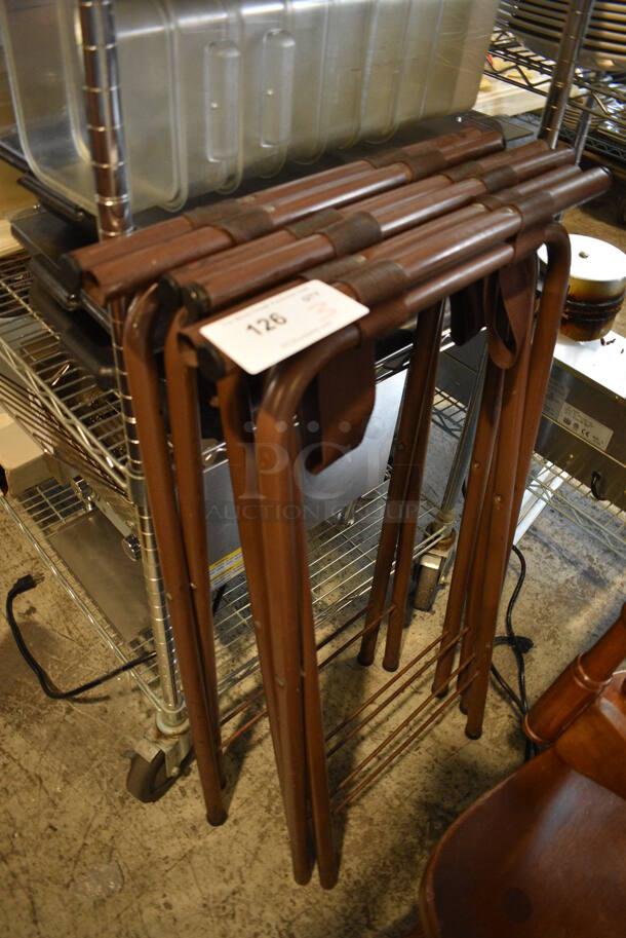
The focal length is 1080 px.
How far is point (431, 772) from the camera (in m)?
1.751
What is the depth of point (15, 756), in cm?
171.8
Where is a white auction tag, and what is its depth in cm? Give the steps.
Position in the image: (282, 326)
Endpoints: (214, 344), (356, 301)
Span in pixels = sqrt((356 - 214)^2 + (344 - 301)^2) = 148 px
True span ≈ 13.7 cm
Distance from the camera = focal length * true span / span in pixels = 1080 * 13.7 / 148 = 100.0 cm
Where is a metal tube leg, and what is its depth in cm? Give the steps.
Position in the image: (173, 552)
Endpoints: (132, 309), (219, 823)
Span in pixels = sqrt((219 - 132)^2 + (823 - 309)^2) = 521 px
True span ≈ 60.4 cm
Distance from the camera = focal length * true span / span in pixels = 1080 * 60.4 / 521 = 125.2 cm
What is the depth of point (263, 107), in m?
1.316
